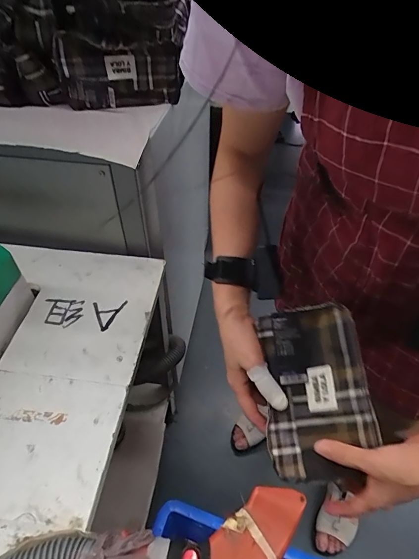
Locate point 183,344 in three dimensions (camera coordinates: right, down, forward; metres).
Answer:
(-0.064, 0.157, 0.869)

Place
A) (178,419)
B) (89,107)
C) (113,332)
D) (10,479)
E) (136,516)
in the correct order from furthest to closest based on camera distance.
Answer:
(178,419) → (136,516) → (89,107) → (113,332) → (10,479)

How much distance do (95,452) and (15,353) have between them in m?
0.213

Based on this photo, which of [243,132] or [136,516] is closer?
[243,132]

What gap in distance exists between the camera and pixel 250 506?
1.182ft

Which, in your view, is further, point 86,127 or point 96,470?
point 86,127

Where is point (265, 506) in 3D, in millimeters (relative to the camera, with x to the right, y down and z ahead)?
(56, 227, 359)

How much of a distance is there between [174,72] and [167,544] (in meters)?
0.672

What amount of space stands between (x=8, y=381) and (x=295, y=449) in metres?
0.407

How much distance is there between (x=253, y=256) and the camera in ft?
1.545

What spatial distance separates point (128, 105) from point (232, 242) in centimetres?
35.2

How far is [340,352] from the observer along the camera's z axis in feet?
1.415

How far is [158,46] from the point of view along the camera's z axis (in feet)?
1.916

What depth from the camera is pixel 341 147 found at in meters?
0.307

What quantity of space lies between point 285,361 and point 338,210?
0.675ft

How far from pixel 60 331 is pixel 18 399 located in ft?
0.394

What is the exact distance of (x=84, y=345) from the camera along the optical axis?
1.848ft

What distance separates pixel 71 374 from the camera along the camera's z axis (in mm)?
530

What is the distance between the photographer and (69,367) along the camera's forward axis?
1.761 ft

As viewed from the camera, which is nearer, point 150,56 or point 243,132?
point 243,132

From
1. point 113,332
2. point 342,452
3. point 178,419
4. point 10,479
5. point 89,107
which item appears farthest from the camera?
point 178,419

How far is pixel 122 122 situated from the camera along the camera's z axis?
0.661m

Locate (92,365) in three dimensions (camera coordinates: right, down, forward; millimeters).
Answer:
(-175, 129, 540)
